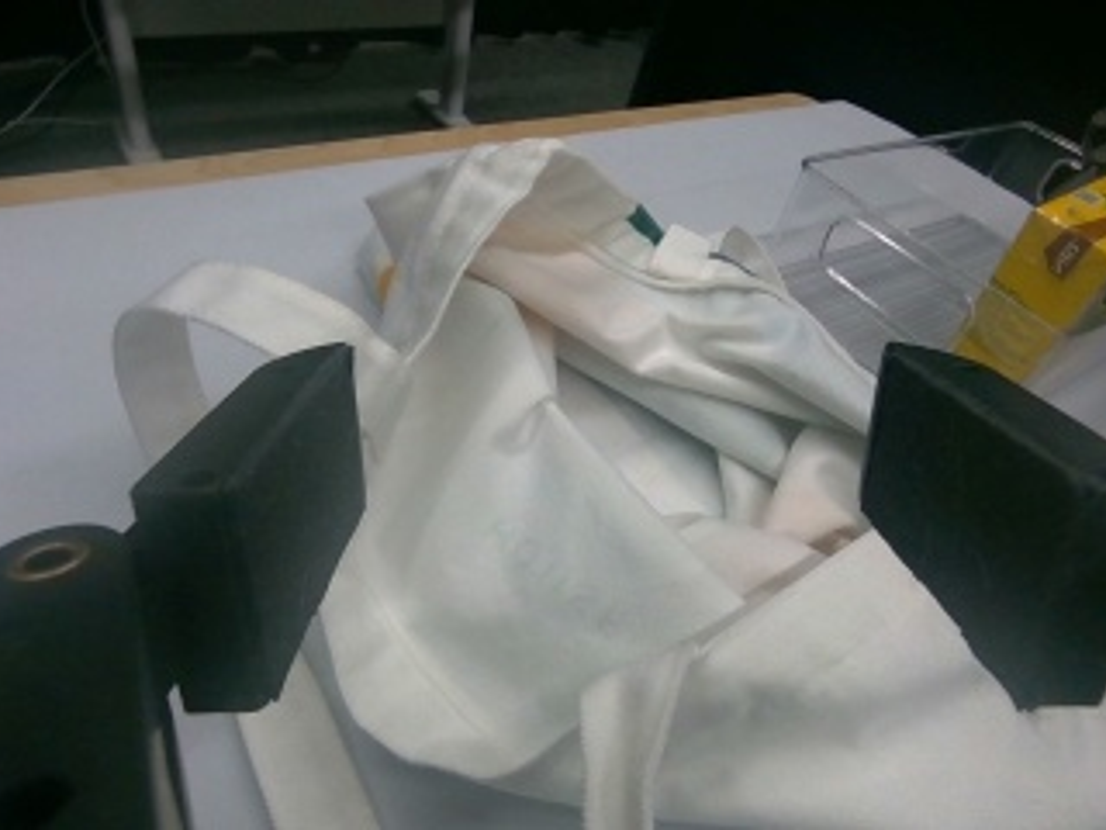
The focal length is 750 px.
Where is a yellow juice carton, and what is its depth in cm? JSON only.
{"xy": [1097, 229], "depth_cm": 32.1}
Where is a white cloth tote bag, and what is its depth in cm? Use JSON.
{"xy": [641, 638], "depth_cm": 21.6}
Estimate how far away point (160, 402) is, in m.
0.24
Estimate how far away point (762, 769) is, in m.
0.19
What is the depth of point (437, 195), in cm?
26.4
